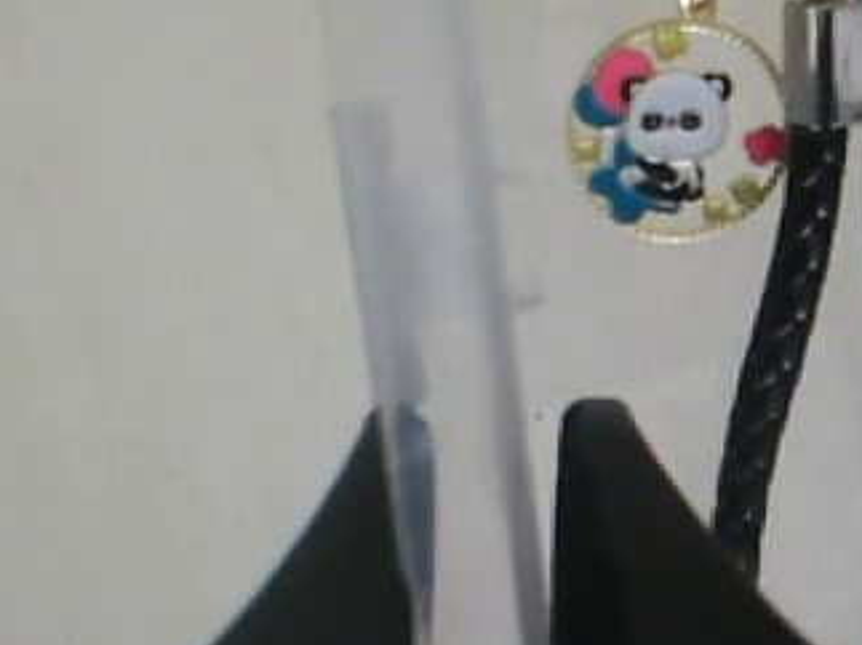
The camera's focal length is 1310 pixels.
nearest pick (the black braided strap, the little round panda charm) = The little round panda charm.
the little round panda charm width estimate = 0.02 m.
